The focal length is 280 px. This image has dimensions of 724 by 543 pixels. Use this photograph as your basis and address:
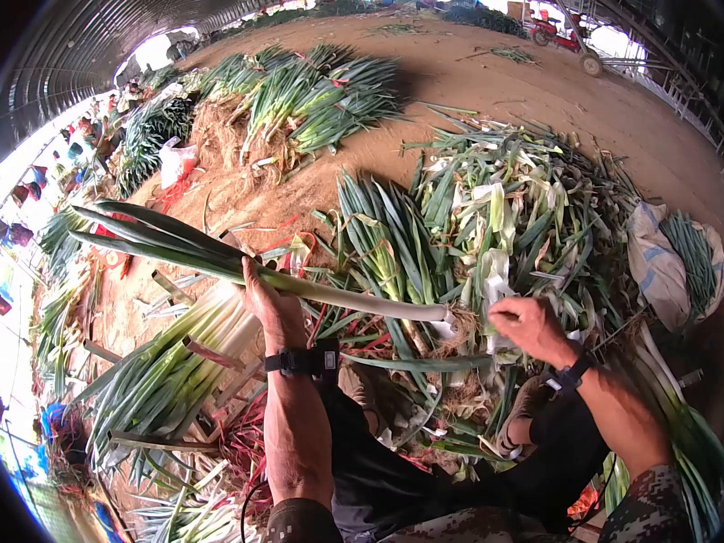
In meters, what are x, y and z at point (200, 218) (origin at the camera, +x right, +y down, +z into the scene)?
(-0.929, -0.297, 1.373)

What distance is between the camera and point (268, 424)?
0.306 m

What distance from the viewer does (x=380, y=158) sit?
137.2 centimetres

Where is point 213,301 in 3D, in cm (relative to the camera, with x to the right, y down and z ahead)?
(-45.0, 9.2, 75.2)

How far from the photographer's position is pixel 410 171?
1.277 metres

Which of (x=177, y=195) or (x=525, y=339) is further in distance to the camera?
(x=177, y=195)

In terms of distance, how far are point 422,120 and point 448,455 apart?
1.754 m

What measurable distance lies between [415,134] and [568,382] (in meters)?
1.519

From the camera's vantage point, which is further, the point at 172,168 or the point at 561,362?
the point at 172,168

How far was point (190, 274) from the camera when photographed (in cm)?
116.1

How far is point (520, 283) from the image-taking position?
75.3 centimetres

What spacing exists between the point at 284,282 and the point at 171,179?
1788mm

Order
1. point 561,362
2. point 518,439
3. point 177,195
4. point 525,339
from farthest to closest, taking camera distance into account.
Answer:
point 177,195 → point 518,439 → point 525,339 → point 561,362

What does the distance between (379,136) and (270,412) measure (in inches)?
59.59

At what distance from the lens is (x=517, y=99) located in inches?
67.05

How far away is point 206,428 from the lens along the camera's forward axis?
777 millimetres

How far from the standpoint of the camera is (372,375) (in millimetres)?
826

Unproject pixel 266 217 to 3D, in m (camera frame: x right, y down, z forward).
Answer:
(-0.458, -0.256, 1.261)

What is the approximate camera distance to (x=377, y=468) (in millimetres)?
330

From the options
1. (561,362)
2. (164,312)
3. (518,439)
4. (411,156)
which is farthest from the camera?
(411,156)

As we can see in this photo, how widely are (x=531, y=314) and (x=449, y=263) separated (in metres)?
0.617

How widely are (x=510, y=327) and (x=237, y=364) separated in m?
0.684
